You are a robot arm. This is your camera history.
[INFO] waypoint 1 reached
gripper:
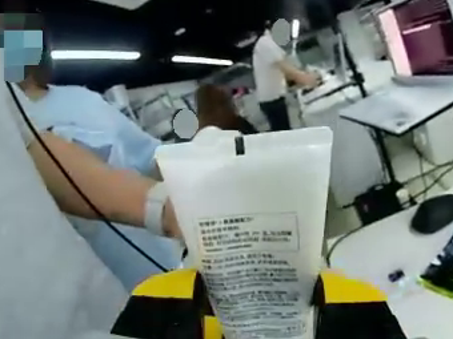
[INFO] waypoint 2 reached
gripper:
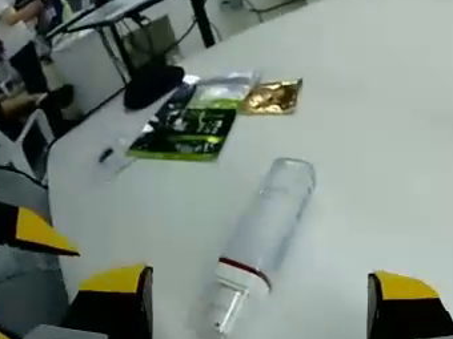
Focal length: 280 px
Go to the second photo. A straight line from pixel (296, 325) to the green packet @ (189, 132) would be 8.1 in long.
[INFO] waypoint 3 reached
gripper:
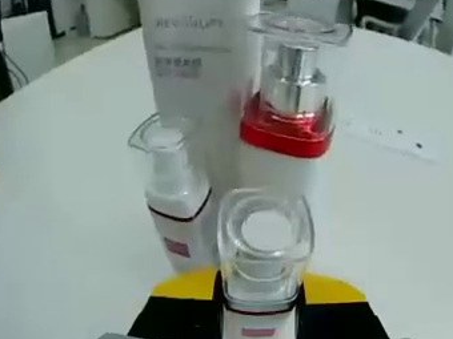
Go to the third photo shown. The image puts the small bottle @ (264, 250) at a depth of 3.1 in.
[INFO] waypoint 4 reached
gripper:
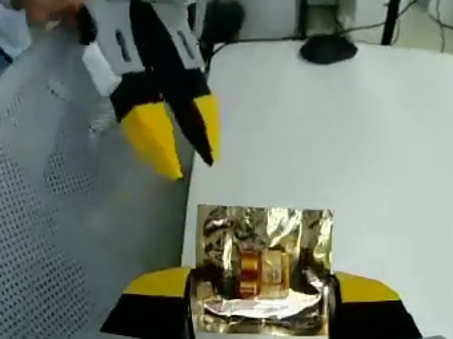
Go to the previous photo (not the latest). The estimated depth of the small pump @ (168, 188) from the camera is 5.0 in.
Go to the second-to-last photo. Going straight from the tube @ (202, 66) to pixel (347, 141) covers 9.5 in.
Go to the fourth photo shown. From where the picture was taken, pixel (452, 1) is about 78.9 in away.
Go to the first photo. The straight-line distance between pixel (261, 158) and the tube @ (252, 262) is 1.5 in.
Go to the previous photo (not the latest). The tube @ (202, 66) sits 4.4 in from the camera.
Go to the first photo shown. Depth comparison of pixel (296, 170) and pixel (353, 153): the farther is pixel (353, 153).
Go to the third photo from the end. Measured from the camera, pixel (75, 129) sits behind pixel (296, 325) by 10.1 in.
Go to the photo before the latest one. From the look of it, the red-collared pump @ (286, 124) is 4.0 in from the camera.
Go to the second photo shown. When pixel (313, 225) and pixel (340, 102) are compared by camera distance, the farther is pixel (340, 102).
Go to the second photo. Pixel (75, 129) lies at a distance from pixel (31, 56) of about 72.3 in.
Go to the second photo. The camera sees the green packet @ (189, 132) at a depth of 11.1 in.
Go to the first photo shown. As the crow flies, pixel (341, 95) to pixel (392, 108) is 37.6 in.
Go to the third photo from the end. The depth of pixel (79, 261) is 8.0 in.
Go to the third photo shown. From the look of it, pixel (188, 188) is 5.0 in from the camera.
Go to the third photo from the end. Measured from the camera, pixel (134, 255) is 7.6 in away.
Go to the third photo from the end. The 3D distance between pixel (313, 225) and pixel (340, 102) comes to 5.5 in.
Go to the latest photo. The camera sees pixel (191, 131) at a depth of 7.7 in.
